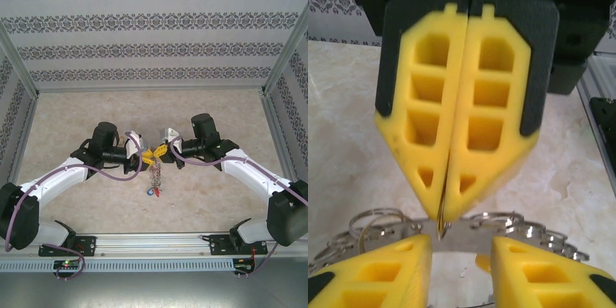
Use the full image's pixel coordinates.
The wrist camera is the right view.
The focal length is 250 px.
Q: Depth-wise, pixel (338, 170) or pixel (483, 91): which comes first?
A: pixel (483, 91)
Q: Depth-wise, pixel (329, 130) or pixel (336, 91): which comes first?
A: pixel (329, 130)
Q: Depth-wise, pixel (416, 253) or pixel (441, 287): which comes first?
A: pixel (416, 253)
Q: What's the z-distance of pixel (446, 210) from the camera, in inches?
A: 3.0
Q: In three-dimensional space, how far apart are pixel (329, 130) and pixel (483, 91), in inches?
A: 15.5
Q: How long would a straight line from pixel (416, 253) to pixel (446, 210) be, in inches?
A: 0.6
